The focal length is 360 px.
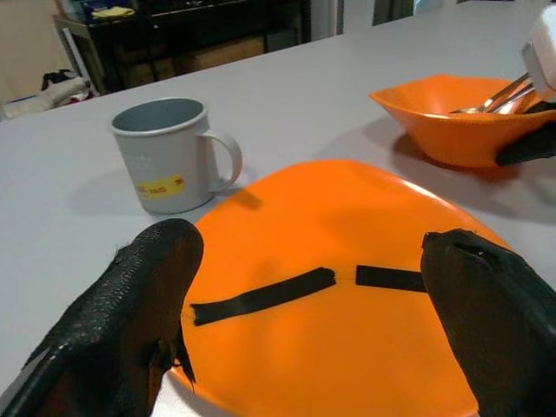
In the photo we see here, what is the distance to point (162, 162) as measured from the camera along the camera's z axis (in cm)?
26.7

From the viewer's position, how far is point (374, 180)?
0.30m

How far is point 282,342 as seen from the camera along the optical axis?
18.9cm

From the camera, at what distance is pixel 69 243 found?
0.28 meters

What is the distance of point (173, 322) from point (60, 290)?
206 mm

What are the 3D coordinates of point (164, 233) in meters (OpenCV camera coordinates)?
(-0.027, 0.005, 0.081)

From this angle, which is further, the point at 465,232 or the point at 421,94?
the point at 421,94

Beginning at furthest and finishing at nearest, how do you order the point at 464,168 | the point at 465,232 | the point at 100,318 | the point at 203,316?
the point at 464,168 > the point at 203,316 > the point at 465,232 > the point at 100,318

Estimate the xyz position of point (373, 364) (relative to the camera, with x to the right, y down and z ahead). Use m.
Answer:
(0.045, 0.075, 0.175)

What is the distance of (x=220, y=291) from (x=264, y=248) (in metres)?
0.05

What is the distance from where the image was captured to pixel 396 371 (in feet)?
0.56

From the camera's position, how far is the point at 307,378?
17.2 centimetres

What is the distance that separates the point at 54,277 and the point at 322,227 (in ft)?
0.64

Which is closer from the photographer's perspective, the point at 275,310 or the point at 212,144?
the point at 275,310

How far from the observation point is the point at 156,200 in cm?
28.9

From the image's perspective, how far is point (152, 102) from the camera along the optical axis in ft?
1.02

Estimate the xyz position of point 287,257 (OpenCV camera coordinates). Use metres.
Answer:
(0.004, 0.032, 0.243)

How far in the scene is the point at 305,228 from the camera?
0.27 metres

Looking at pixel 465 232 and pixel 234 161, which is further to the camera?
pixel 234 161

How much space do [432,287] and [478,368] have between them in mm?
24

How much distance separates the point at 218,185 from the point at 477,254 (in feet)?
0.81

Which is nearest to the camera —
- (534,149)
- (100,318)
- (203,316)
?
(100,318)
